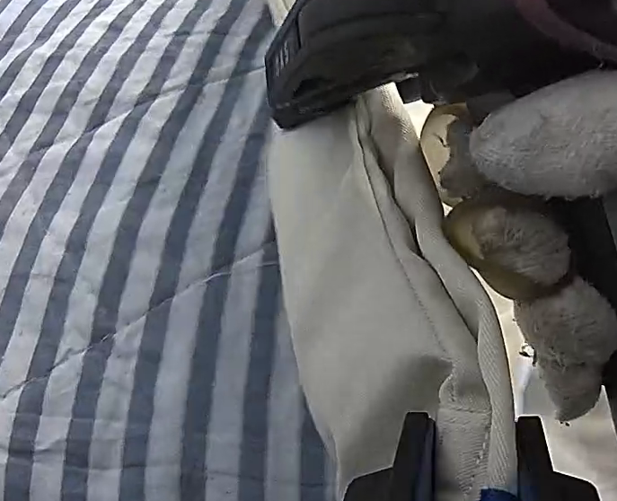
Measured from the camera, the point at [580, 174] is 4 inches away.
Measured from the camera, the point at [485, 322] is 5 inches away.
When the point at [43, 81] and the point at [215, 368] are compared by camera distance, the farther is the point at [43, 81].
